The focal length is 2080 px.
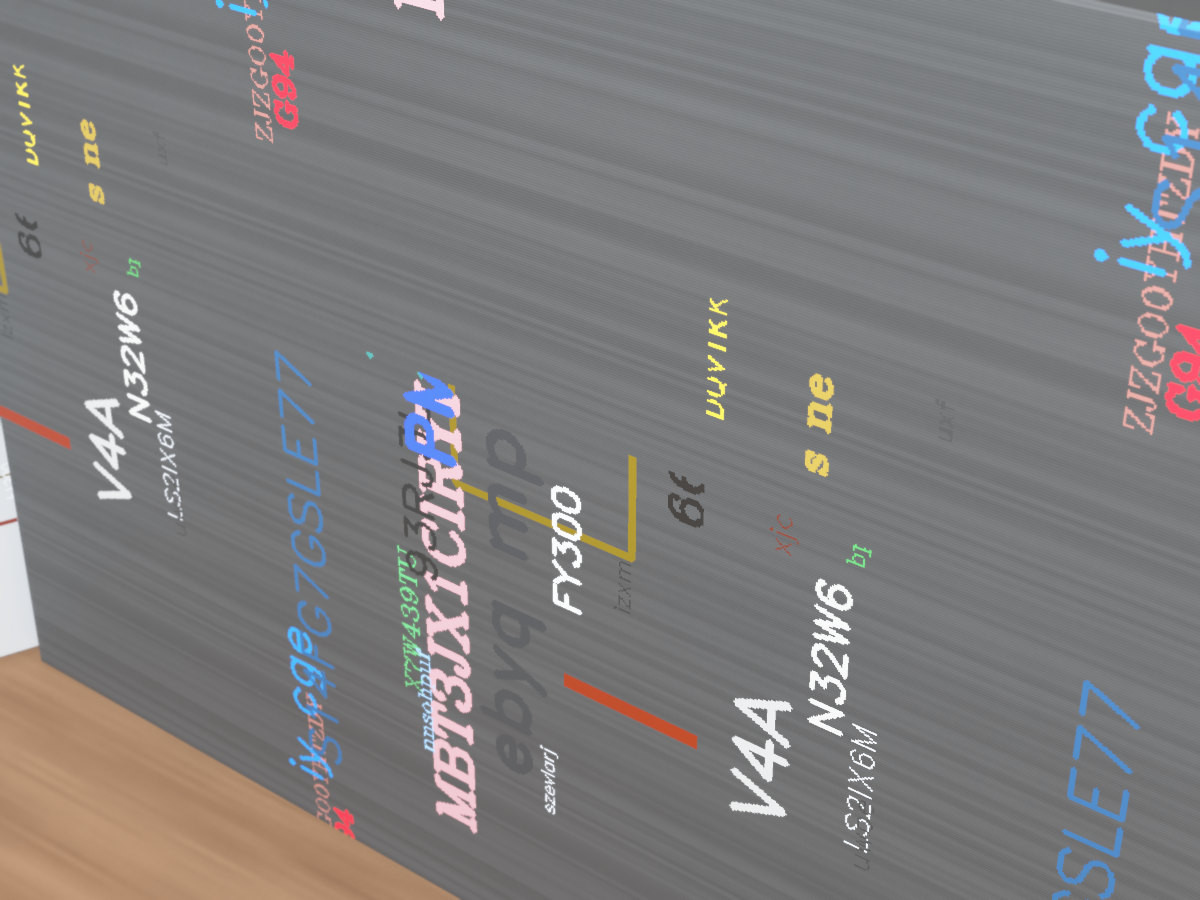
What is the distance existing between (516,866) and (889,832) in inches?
3.41

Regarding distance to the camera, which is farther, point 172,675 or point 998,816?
point 172,675

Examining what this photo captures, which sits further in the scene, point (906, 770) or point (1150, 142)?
point (906, 770)

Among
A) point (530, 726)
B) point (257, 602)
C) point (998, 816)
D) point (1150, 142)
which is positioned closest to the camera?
point (1150, 142)

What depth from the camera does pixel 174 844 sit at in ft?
1.304

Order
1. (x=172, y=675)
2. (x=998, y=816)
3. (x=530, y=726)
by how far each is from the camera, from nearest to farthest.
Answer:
(x=998, y=816), (x=530, y=726), (x=172, y=675)

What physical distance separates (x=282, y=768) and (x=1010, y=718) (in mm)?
171

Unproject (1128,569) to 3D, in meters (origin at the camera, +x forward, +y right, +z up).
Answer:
(0.260, 0.066, -0.015)

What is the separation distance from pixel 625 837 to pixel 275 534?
84 mm

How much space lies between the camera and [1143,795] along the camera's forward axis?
273 mm

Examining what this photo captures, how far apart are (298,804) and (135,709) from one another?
47mm

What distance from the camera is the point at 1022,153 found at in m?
0.245

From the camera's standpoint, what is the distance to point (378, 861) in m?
0.393

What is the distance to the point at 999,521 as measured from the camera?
0.884 feet

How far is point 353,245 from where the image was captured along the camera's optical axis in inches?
12.90

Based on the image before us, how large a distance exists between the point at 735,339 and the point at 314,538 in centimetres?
11.0

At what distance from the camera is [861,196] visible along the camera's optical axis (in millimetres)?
262

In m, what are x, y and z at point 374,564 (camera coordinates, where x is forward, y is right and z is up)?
(0.358, -0.039, -0.020)

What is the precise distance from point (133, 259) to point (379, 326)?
6.0 cm

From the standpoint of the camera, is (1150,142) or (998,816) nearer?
(1150,142)

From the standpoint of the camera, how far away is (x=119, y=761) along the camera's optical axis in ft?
1.375

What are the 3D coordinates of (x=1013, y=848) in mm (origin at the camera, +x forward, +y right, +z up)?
(291, 58, -56)

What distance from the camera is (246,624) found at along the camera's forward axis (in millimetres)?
391
